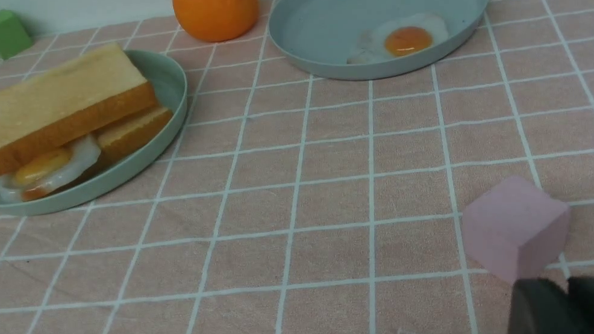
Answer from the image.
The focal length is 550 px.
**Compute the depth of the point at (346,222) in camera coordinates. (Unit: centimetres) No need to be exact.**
Roughly 32 centimetres.

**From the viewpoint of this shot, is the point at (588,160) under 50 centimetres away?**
yes

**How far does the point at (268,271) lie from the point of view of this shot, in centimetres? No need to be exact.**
30 centimetres.

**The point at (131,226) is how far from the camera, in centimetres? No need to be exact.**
36 centimetres, roughly.

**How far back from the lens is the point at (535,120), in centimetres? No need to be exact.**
The depth is 34 centimetres.

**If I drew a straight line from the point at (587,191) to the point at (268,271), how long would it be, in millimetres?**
Around 181 millimetres, point to point.

